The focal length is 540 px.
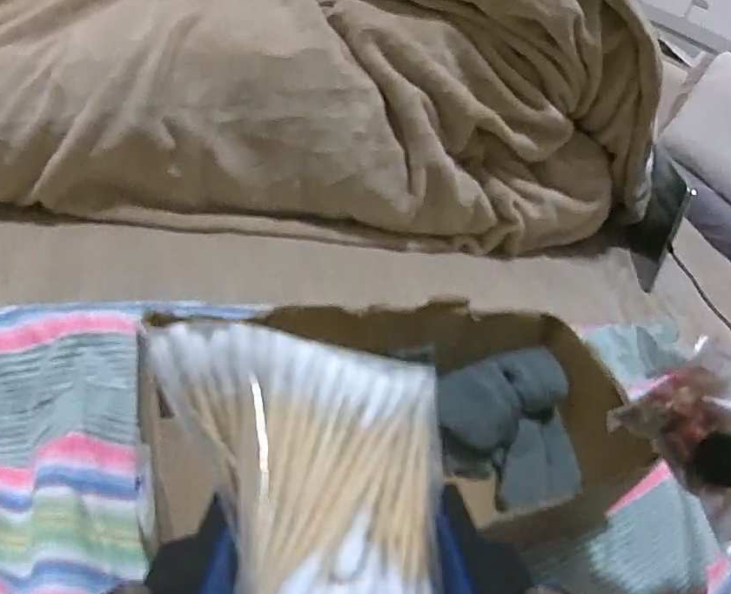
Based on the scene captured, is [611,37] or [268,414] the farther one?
[611,37]

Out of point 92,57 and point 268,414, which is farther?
point 92,57

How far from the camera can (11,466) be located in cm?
21.8

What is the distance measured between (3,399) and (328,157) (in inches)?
12.81

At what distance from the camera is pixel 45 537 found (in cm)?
17.3

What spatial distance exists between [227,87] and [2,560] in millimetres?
379

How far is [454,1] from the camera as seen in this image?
0.482m

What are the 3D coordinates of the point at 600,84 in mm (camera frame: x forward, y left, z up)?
(556, -278, 258)

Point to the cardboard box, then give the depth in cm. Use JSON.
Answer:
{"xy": [565, 431], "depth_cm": 31.8}

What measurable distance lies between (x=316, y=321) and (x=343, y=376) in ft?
0.488

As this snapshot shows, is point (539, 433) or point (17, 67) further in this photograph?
point (17, 67)

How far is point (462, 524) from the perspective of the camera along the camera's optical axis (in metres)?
0.097

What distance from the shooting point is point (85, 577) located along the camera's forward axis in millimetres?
168

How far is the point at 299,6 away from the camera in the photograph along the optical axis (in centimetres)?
50.2

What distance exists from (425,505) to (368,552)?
0.060 feet

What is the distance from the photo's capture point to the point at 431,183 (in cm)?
50.1

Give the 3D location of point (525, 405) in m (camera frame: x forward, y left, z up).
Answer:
(0.297, -0.094, -0.061)

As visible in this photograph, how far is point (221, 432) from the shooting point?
9.4 cm
